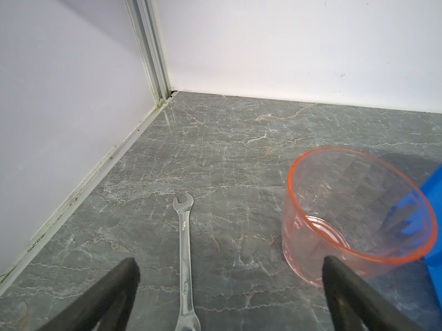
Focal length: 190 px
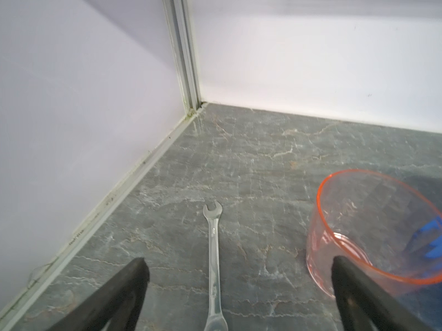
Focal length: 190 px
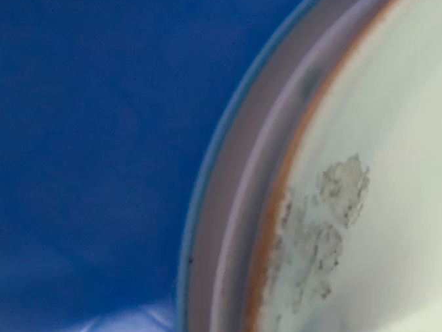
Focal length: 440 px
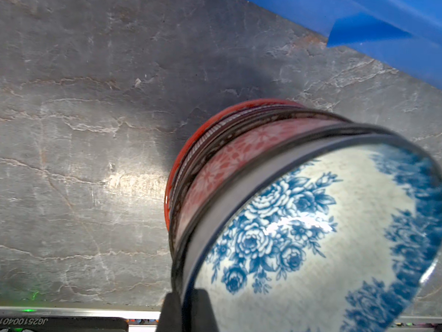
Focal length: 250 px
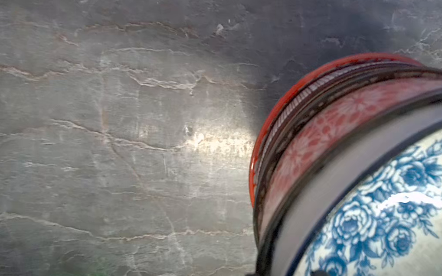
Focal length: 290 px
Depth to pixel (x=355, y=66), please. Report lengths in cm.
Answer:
11.2 centimeters
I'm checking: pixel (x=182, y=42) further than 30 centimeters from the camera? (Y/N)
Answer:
N
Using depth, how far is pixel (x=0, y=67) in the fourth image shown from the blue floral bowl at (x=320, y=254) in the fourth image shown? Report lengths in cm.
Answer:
22.8 centimeters
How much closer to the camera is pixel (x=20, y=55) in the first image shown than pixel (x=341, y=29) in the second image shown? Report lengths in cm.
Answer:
10.1 centimeters
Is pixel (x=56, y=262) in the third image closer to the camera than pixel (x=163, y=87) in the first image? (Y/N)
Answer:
Y
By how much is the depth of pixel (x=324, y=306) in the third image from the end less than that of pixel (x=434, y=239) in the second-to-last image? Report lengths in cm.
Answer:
3.3 centimeters
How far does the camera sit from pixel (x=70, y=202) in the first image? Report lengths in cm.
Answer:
28.7 centimeters
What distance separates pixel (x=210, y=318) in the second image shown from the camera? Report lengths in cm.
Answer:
16.6 centimeters
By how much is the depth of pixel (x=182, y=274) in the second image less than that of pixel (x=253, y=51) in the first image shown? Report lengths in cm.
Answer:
17.8 centimeters
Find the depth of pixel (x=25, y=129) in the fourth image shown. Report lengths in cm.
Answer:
15.7 centimeters
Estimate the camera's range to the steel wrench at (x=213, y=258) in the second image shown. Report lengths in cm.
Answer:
20.4 centimeters
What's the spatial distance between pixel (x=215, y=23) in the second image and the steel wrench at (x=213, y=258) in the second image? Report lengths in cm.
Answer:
41.4 centimeters
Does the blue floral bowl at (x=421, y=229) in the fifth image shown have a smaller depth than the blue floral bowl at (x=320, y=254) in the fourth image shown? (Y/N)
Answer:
Y
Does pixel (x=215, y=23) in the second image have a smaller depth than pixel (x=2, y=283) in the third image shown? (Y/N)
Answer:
N
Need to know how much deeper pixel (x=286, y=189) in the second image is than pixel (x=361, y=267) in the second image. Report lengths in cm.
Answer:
15.6 centimeters
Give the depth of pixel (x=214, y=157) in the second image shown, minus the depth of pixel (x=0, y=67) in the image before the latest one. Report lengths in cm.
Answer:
18.1 centimeters
